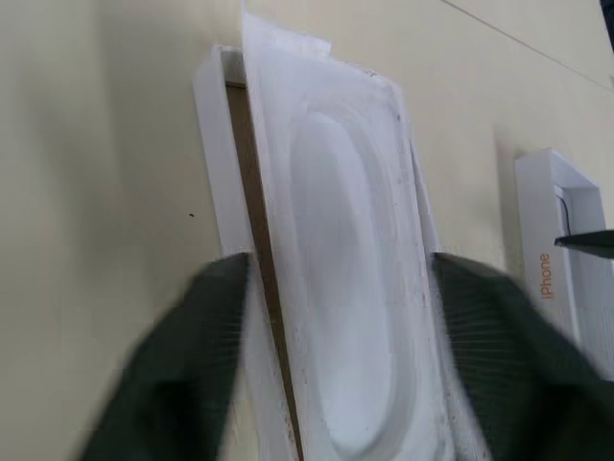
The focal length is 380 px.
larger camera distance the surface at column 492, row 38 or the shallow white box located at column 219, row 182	surface at column 492, row 38
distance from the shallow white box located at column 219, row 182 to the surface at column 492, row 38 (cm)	30.8
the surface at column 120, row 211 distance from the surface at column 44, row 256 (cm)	2.3
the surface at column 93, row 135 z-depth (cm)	11.2
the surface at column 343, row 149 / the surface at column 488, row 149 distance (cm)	17.9
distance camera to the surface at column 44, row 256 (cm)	9.9
